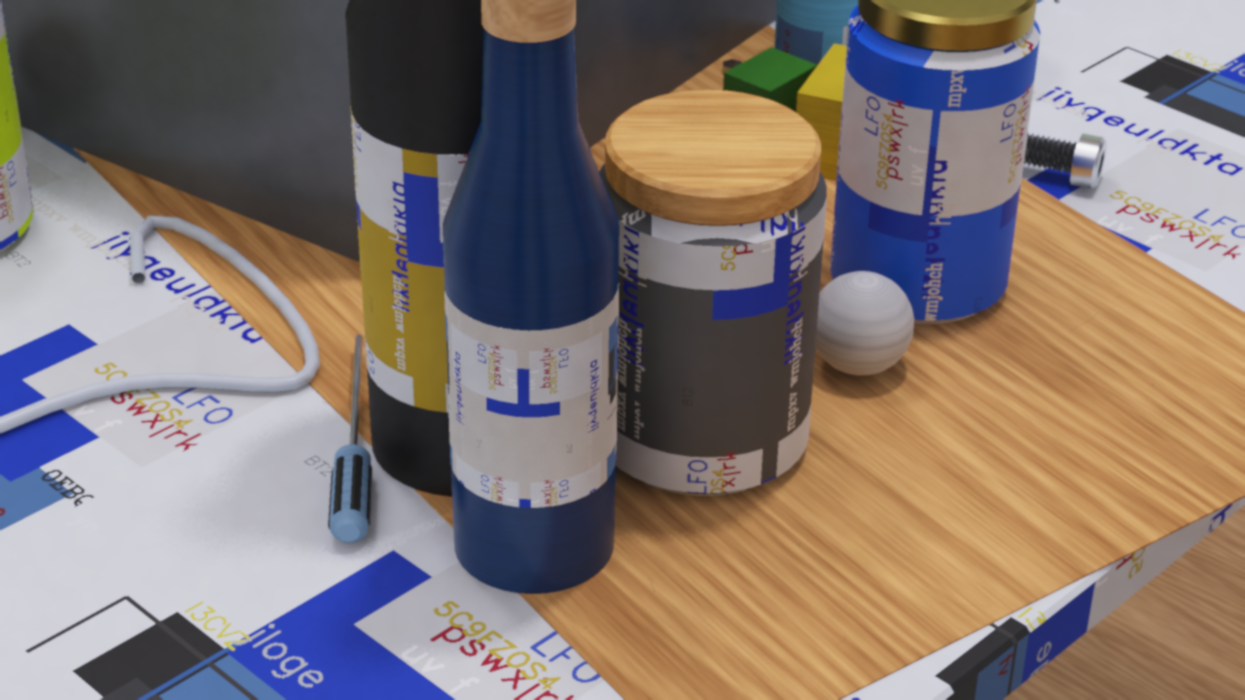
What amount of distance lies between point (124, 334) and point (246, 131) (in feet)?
0.370

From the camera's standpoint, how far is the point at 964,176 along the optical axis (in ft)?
3.005

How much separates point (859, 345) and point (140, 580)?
0.977 feet

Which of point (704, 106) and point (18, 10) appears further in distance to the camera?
point (18, 10)

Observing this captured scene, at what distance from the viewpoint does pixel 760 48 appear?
46.38 inches

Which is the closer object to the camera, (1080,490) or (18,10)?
(1080,490)

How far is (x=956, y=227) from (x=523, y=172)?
0.265 meters

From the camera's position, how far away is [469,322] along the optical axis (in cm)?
75.6

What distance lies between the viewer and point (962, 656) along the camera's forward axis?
0.790 m

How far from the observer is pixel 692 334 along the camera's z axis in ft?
2.669

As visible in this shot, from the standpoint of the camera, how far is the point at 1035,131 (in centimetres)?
110.9

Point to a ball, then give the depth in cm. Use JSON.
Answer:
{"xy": [863, 323], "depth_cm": 90.3}

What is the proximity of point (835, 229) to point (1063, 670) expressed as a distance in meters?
1.095

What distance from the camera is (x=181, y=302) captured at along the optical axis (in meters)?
0.971

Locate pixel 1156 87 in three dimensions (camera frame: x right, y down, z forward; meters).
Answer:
(0.273, -0.134, 1.149)

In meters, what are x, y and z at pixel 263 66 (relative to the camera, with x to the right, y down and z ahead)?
(-0.156, -0.123, 0.974)

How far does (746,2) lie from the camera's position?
1.172 meters

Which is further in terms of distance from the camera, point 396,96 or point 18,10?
point 18,10
